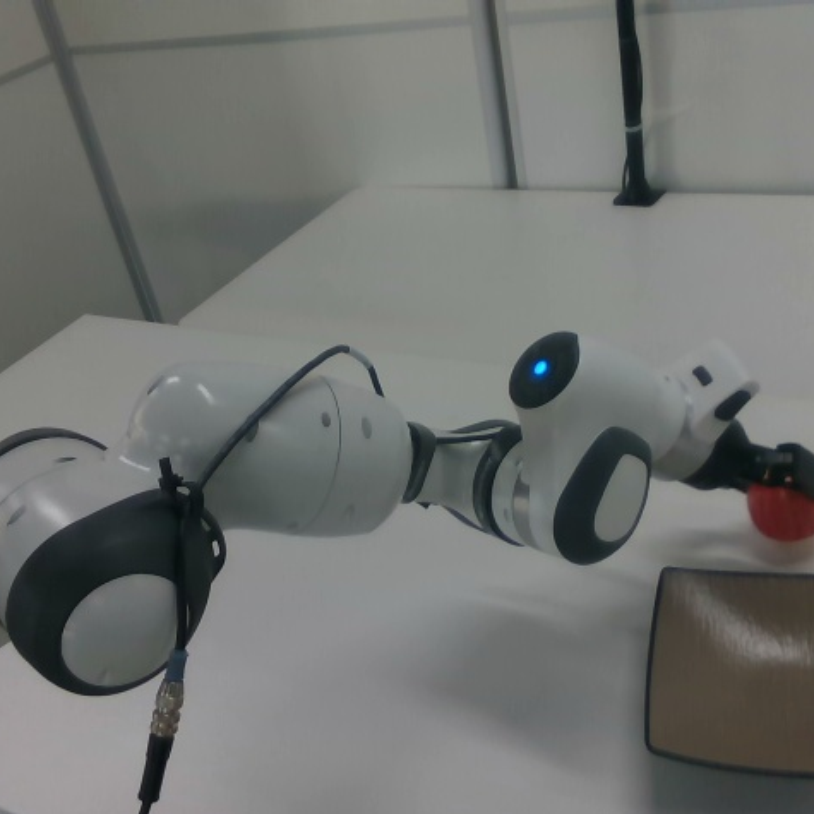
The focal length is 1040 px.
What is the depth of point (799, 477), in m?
0.92
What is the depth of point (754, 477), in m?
0.94
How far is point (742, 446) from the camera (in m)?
0.91
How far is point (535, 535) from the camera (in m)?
0.82
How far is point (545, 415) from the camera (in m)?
0.79
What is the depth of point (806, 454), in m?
0.92
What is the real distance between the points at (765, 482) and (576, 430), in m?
0.25
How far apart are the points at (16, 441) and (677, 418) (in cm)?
50.2
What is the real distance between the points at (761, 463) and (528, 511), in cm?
24.5
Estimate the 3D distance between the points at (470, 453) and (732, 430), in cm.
23.2
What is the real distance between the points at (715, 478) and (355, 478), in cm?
39.4
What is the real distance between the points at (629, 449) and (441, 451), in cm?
15.3
